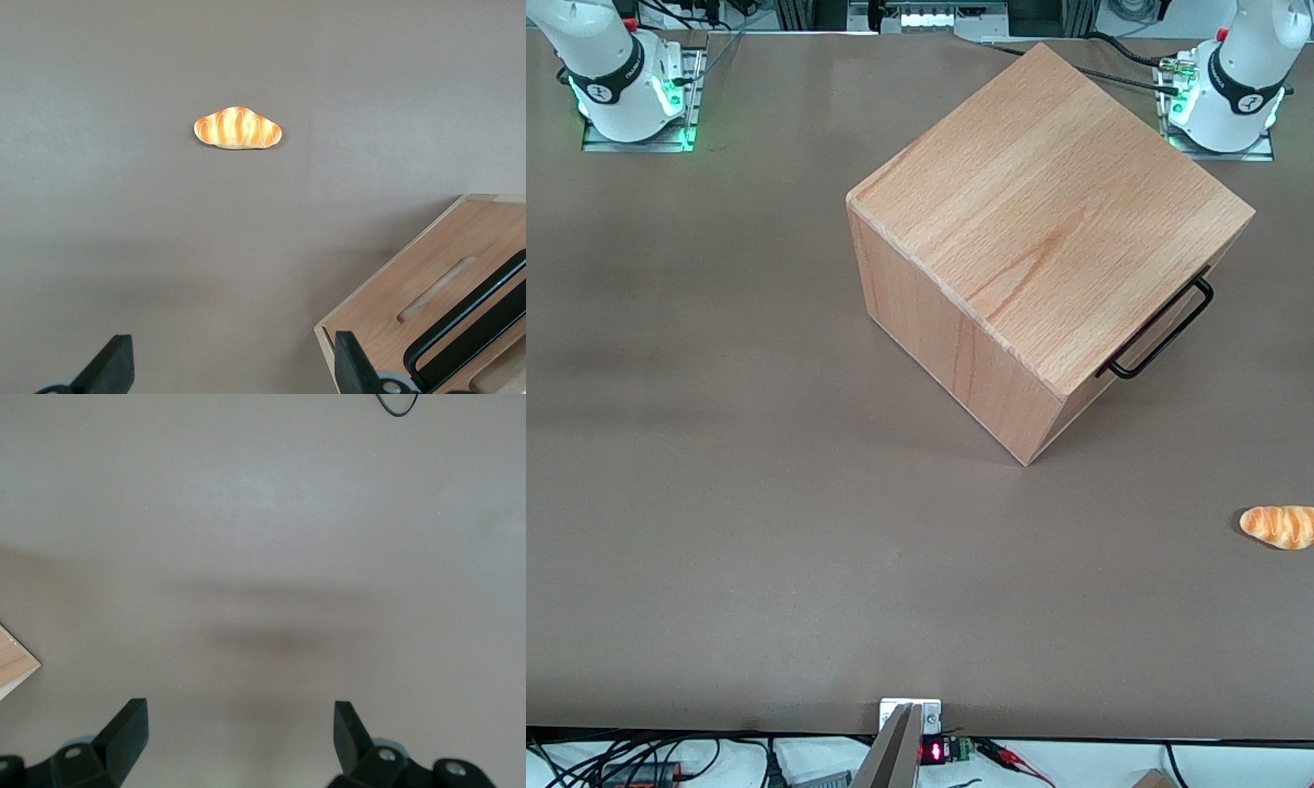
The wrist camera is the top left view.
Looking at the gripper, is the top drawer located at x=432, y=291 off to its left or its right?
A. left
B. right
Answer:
B.
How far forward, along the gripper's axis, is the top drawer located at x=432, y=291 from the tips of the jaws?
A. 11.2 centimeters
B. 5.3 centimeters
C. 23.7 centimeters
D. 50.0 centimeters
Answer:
C.
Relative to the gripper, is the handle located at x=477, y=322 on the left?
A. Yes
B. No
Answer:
B.
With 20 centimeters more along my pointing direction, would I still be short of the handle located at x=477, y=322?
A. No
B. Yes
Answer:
A.
